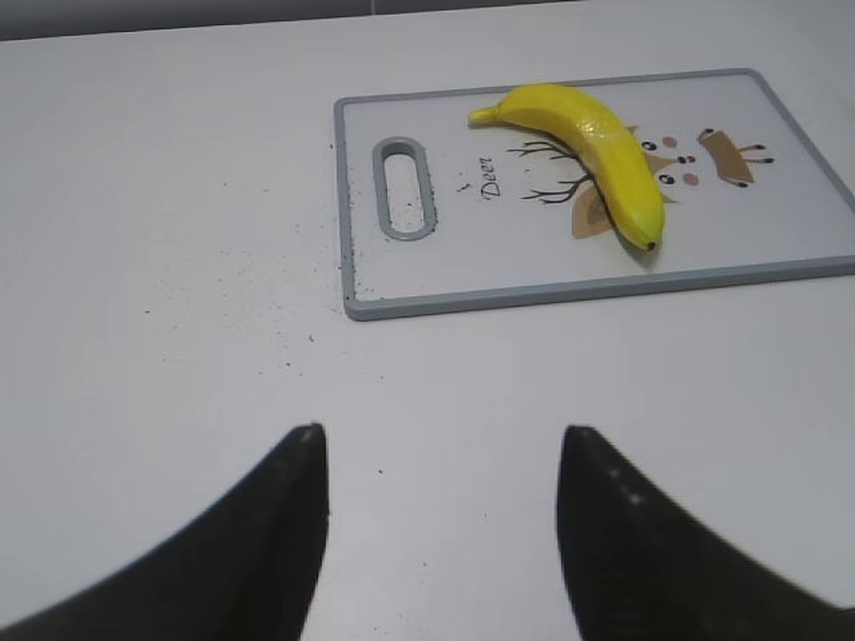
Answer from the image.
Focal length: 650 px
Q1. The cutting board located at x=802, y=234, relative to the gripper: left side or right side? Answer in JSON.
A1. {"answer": "right"}

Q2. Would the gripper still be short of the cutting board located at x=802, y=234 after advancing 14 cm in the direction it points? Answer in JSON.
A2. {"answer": true}

